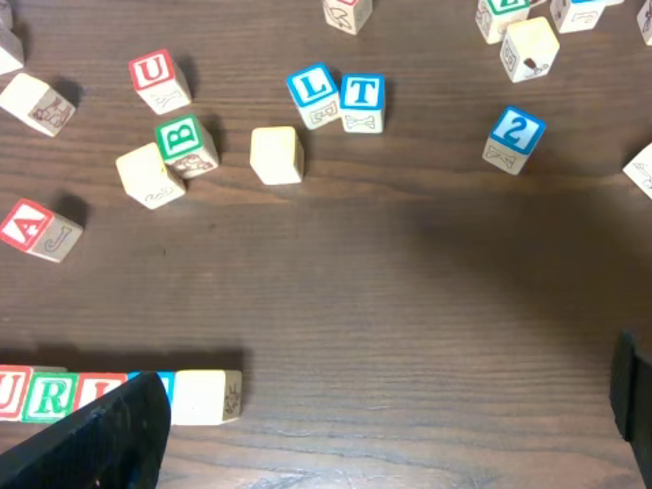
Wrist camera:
In reality, the block at (x=160, y=87) is 35 millimeters wide.
The estimated width of the cube at (x=516, y=133) is 29 millimeters.
